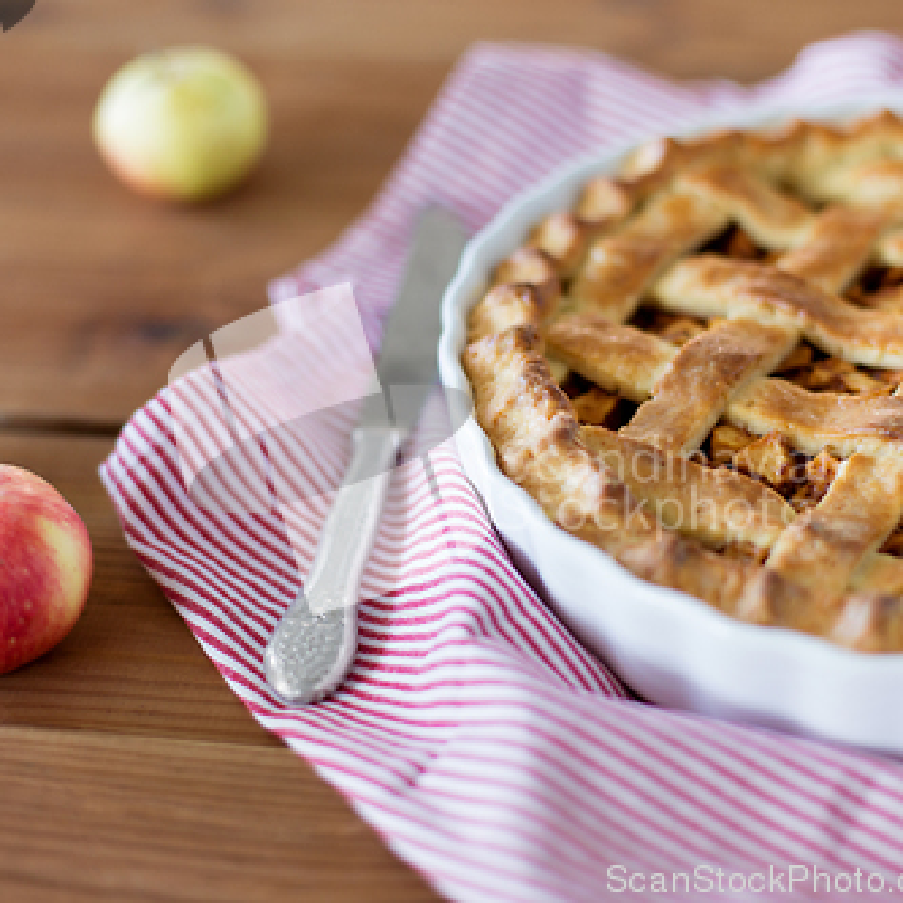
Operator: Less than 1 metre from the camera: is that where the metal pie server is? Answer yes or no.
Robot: yes
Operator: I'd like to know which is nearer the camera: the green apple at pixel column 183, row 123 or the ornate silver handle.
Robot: ornate silver handle
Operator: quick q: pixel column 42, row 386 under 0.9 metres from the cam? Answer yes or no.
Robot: yes
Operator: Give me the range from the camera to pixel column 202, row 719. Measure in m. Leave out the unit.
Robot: 0.503
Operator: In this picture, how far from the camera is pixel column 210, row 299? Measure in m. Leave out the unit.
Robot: 0.686
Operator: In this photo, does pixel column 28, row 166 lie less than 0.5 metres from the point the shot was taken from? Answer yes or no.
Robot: no
